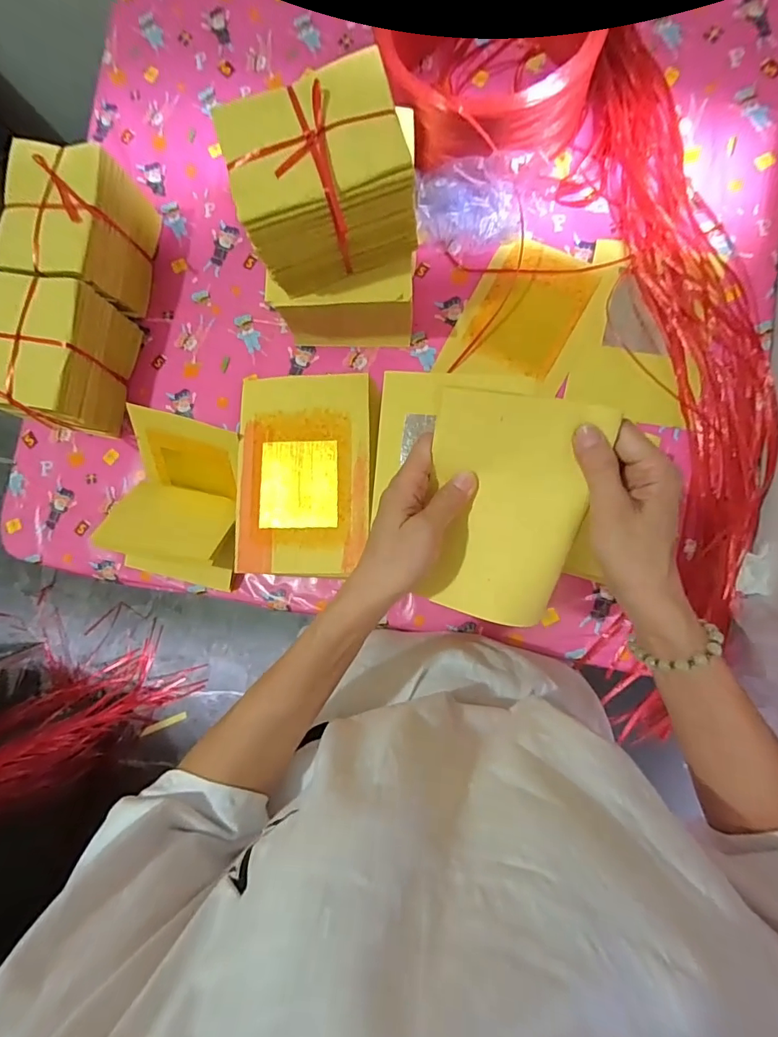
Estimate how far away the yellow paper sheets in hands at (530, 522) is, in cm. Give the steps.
Edges: (535, 396), (494, 624)
Actual size: about 16.1 cm
Size in the image = sqrt((535 - 494)^2 + (624 - 396)^2) = 232 px
Focal length: about 480 px
Distance = focal length * actual size / size in the image = 480 * 16.1 / 232 = 33.3 cm
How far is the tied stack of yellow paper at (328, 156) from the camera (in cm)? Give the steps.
Edges: (288, 85), (364, 276)
Actual size: about 20.7 cm
Size in the image = sqrt((364 - 288)^2 + (276 - 85)^2) = 206 px
Distance = focal length * actual size / size in the image = 480 * 20.7 / 206 = 48.2 cm
